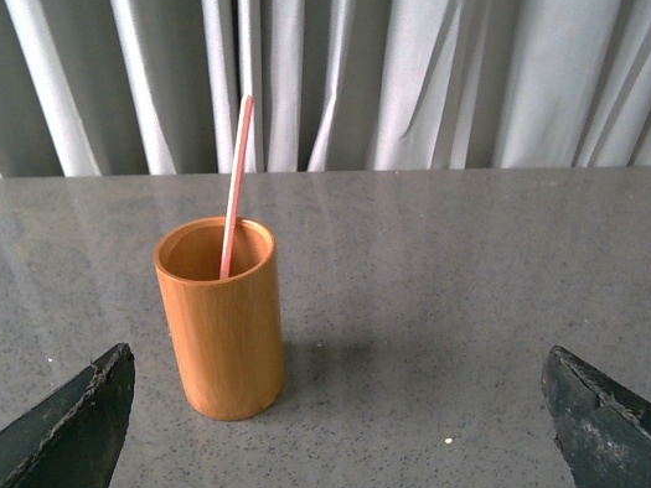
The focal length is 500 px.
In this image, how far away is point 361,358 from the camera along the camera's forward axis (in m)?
0.42

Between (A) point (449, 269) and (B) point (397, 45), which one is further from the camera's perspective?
(B) point (397, 45)

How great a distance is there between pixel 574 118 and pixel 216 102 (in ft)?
1.58

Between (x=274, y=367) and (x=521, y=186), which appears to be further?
(x=521, y=186)

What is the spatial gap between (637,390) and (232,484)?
12.46 inches

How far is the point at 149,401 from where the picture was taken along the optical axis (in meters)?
0.37

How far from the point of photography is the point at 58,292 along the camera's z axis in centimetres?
48.3

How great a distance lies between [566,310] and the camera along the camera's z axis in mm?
474

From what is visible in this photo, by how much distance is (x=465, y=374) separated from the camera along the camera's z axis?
1.328ft

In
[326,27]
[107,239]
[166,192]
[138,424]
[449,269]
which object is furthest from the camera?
[166,192]

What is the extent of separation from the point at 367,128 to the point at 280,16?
19.9 cm

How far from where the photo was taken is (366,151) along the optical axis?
0.73 m

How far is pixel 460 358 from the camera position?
1.375ft

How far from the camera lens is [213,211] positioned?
2.041 feet

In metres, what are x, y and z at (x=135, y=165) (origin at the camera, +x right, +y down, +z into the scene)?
(-0.291, -0.121, 0.741)

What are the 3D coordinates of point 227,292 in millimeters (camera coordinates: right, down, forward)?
(-60, 30, 297)

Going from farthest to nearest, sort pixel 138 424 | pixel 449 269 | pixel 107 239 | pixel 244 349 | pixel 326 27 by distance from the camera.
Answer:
pixel 326 27
pixel 107 239
pixel 449 269
pixel 138 424
pixel 244 349

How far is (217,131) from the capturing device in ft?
2.25

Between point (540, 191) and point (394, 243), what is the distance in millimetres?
245

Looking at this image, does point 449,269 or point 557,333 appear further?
point 449,269

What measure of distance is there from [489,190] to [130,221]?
46.9 centimetres

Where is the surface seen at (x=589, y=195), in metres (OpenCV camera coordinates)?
(0.346, -0.064, 0.666)

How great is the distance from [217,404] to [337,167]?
453 millimetres
